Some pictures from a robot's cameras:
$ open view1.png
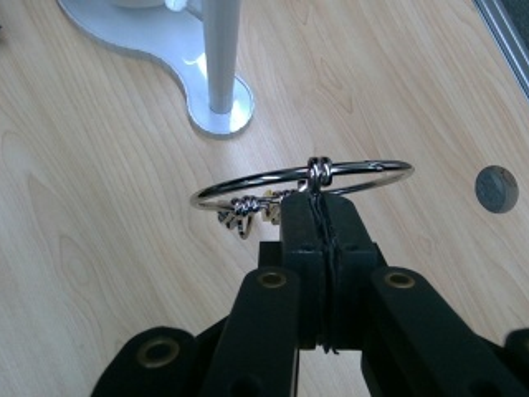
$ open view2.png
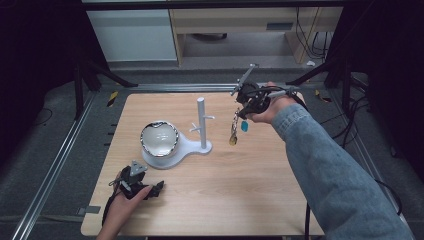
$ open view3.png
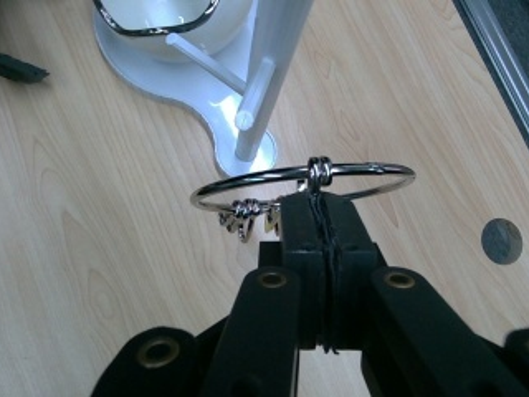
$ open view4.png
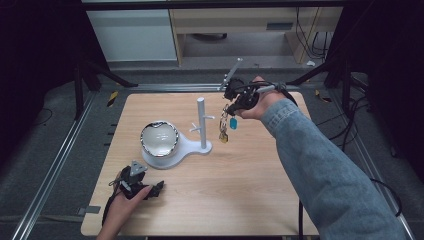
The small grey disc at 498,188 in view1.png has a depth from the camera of 359mm.
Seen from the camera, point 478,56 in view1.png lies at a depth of 363mm.
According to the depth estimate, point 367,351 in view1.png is 74mm from the camera.
